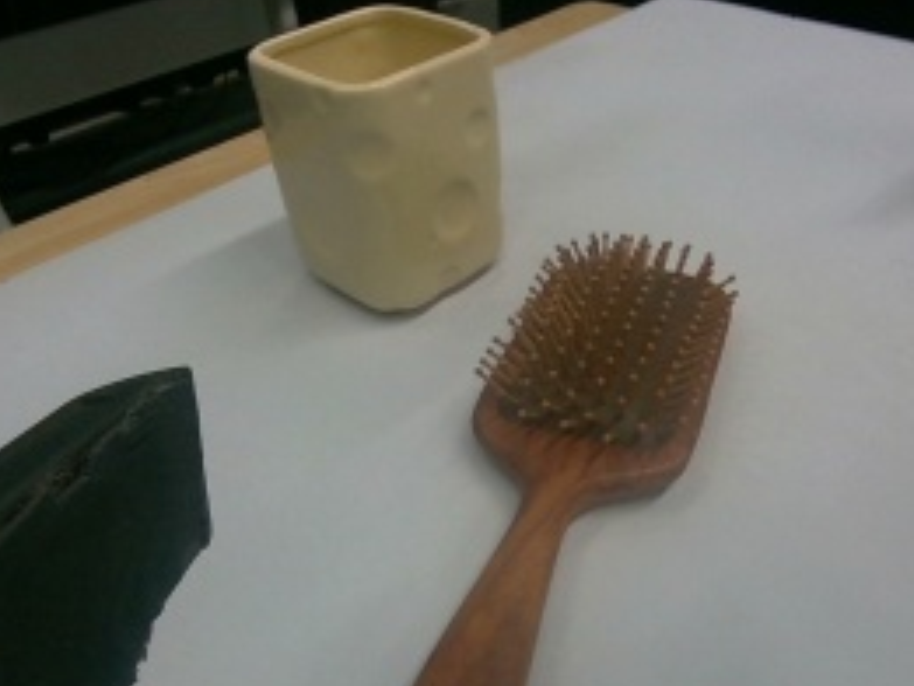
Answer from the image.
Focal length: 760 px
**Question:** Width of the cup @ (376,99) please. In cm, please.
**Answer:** 9.9 cm

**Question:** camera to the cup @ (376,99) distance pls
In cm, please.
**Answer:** 28.6 cm

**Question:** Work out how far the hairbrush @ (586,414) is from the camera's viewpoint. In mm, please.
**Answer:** 273 mm

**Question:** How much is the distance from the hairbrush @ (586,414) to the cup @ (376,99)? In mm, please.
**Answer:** 142 mm

